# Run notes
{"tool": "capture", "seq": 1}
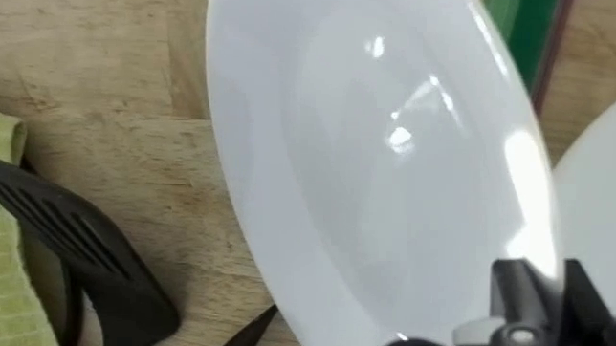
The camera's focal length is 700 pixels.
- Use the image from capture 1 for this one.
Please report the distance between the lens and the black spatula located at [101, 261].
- approximately 12.2 in
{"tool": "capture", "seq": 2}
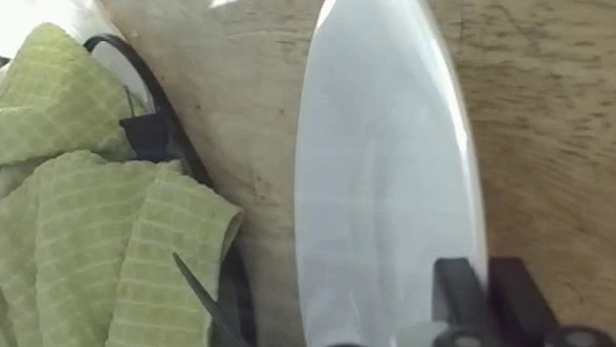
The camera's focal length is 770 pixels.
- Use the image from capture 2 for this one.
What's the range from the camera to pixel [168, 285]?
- approximately 14.4 in
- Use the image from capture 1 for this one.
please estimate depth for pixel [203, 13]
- approximately 11.1 in
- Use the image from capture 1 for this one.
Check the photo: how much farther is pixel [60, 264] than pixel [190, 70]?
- approximately 2.6 in
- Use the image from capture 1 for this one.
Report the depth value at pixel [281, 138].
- approximately 9.3 in
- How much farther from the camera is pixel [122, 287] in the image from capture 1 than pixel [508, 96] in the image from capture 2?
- 3.3 in
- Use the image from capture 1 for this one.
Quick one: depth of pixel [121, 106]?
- approximately 12.7 in
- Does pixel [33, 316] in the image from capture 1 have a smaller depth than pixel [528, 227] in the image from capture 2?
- nope
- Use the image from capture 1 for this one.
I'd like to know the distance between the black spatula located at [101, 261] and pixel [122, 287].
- approximately 0.6 in
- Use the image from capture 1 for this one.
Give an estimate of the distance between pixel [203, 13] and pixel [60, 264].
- approximately 6.0 in
